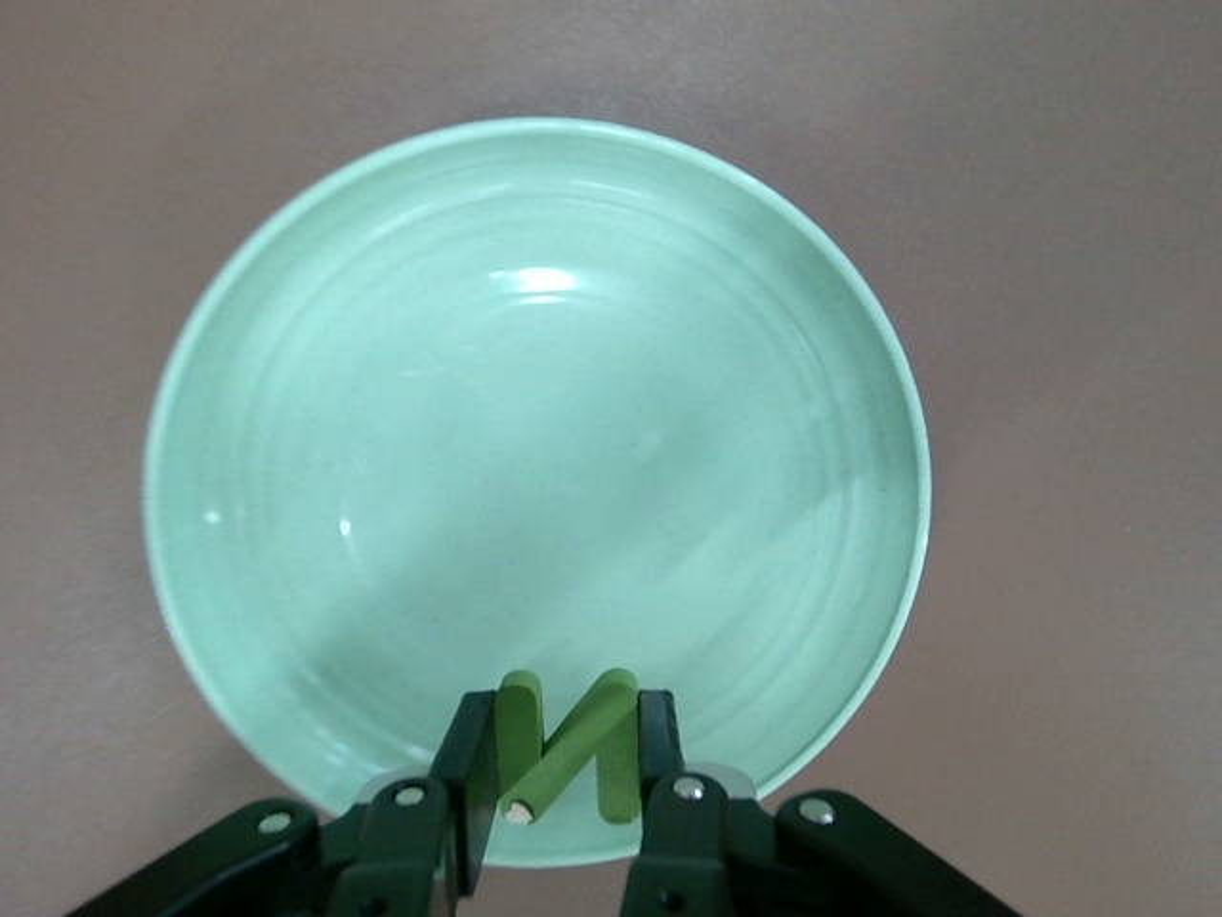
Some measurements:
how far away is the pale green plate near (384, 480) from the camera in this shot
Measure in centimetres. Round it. Around 20 cm.
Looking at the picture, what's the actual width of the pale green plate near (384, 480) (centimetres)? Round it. About 19 cm across.
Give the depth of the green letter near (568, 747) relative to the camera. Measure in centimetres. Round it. Estimated at 15 cm.
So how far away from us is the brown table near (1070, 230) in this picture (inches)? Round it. It's about 8 in away.
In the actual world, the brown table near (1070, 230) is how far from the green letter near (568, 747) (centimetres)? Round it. That's roughly 19 cm.
